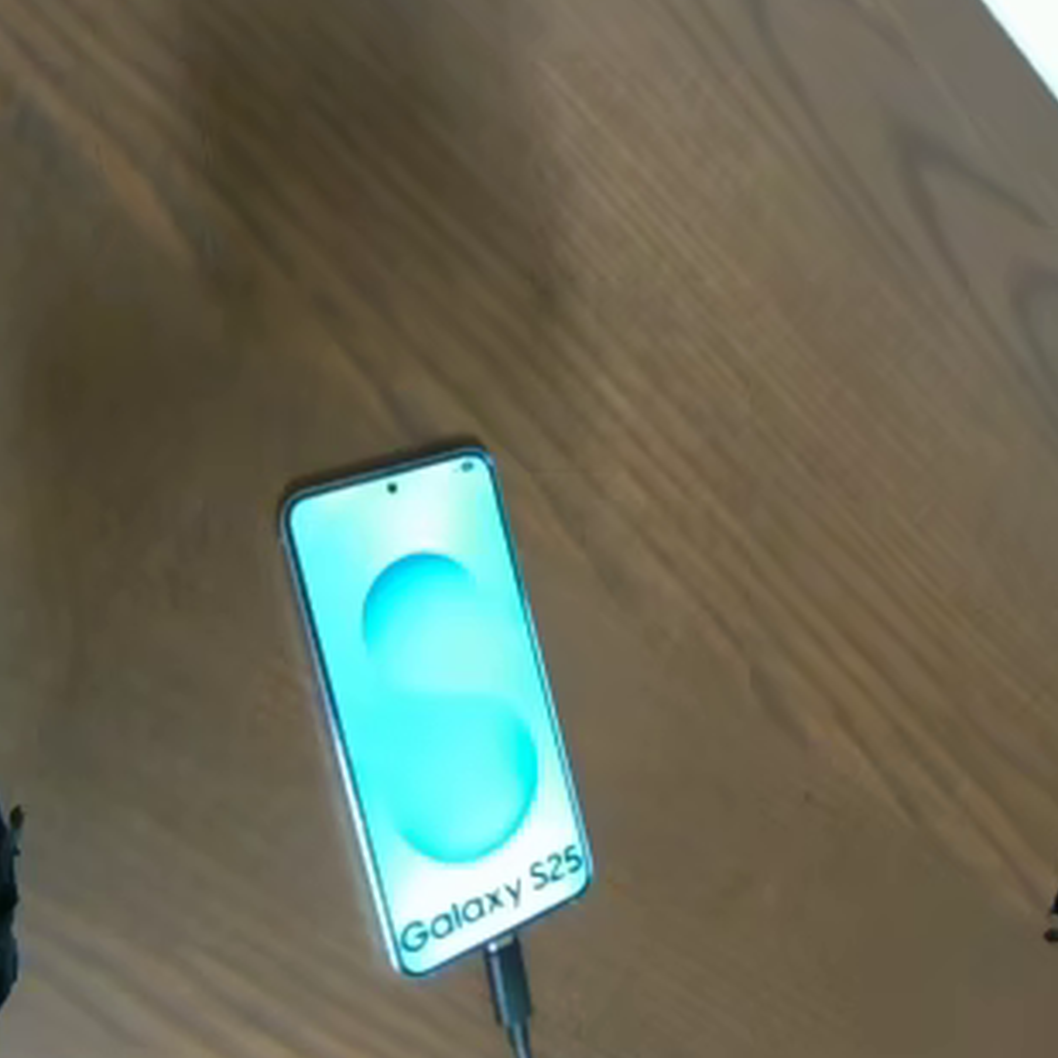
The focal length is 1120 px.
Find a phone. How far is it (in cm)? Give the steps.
Pixel: (450, 754)
Endpoints: (378, 466), (496, 938)
Size in pixels = √((496 - 378)² + (938 - 466)²) = 487 px
Physical size ≈ 14.7 cm
Distance = focal length × physical size / size in pixels = 1120 × 14.7 / 487 = 33.8 cm
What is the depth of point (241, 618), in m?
0.31
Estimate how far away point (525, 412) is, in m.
0.37
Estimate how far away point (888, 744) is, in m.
0.44
